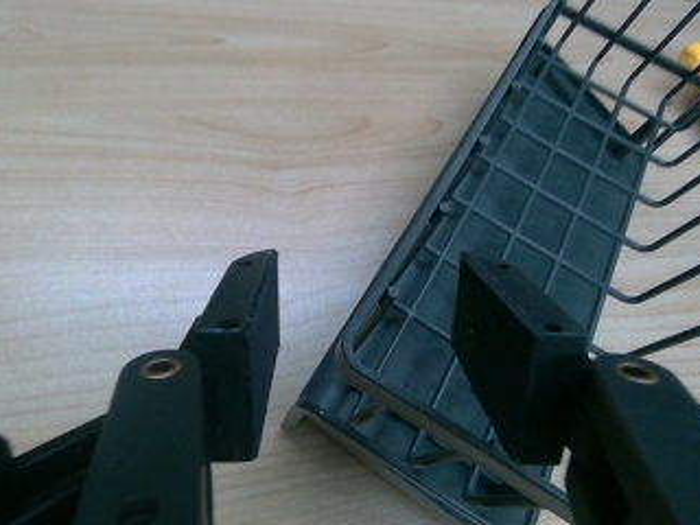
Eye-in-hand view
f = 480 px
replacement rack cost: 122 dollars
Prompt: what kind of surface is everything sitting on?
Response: it's a light surface with a wood-grain look.

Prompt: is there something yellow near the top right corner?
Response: yes, a bit of something yellow shows at the right edge near the top.

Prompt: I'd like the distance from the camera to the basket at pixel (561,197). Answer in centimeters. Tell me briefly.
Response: Around 25.2 cm.

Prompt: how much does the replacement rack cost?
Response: the replacement rack costs 122 dollars.

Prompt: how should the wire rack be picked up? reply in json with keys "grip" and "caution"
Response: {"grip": "close the jaws on a sturdy rim wire", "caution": "lift slowly and keep it level so the part underneath doesn't slip or snag"}

